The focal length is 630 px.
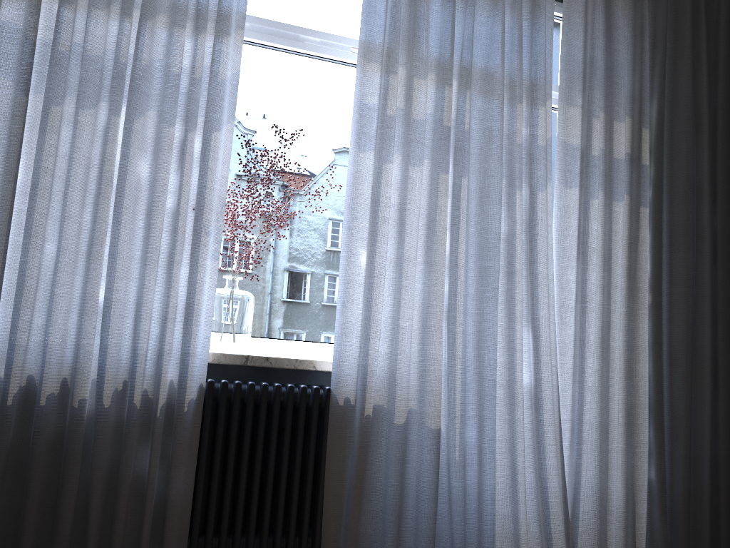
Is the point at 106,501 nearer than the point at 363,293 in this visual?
Yes

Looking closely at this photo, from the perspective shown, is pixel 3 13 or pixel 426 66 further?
pixel 426 66

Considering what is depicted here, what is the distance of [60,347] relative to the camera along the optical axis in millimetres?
1975

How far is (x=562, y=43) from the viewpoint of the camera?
271 centimetres

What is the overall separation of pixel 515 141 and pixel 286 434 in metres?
1.42

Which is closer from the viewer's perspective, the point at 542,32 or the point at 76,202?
the point at 76,202

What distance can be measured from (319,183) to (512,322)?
1.00 metres

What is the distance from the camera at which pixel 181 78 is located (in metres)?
2.19

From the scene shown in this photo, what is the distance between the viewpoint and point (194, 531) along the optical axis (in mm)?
2079

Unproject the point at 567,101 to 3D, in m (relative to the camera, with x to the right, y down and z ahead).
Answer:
(0.85, -0.77, 2.67)

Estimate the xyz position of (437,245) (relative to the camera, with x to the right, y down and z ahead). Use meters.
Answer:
(0.27, -0.14, 2.37)

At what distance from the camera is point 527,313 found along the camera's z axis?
8.16 ft

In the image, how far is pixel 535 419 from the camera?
2398 millimetres

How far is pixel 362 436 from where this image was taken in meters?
2.21

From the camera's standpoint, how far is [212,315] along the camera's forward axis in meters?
2.17

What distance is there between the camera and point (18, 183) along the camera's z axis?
2.00 metres

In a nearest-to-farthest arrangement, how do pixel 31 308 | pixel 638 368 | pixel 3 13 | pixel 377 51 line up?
pixel 31 308, pixel 3 13, pixel 377 51, pixel 638 368

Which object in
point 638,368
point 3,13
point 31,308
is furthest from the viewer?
point 638,368

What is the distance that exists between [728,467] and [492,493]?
3.71 feet

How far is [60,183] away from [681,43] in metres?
2.67

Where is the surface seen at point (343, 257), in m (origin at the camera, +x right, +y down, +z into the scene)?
(-0.08, -0.10, 2.31)

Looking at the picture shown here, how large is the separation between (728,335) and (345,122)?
191 cm

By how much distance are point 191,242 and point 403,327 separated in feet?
2.64
